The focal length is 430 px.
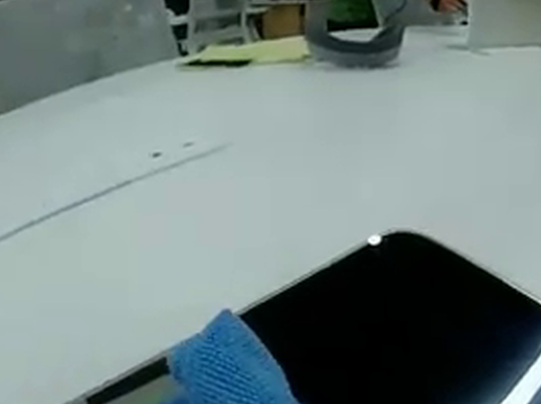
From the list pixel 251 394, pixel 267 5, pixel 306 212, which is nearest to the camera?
pixel 251 394

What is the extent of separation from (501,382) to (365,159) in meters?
0.226

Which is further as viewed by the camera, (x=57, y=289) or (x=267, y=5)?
(x=267, y=5)

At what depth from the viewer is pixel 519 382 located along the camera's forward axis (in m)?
0.138

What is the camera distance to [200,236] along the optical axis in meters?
0.259

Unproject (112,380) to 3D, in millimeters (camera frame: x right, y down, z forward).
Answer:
(-66, 72, 158)

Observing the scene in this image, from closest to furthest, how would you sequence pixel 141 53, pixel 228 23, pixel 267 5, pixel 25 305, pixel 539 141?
pixel 25 305, pixel 539 141, pixel 141 53, pixel 228 23, pixel 267 5

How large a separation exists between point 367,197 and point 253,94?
12.30 inches

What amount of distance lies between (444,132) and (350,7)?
118.6 cm

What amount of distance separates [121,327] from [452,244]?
0.185m

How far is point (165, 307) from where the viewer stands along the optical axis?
205mm

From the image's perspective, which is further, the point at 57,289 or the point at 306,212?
the point at 306,212

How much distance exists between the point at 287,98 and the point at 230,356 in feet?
1.433

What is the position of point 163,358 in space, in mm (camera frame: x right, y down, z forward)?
(-45, 65, 168)

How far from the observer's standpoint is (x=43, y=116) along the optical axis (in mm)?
645

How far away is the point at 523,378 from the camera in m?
0.140

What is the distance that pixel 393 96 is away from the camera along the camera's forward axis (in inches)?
19.89

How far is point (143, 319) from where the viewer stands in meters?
0.199

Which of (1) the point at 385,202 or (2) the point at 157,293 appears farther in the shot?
(1) the point at 385,202

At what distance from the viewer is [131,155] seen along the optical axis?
0.401 m

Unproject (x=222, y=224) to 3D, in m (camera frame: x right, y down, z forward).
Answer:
(-0.030, 0.014, 0.270)

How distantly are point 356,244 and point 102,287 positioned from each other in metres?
0.145

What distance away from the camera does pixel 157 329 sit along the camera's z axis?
0.628 ft
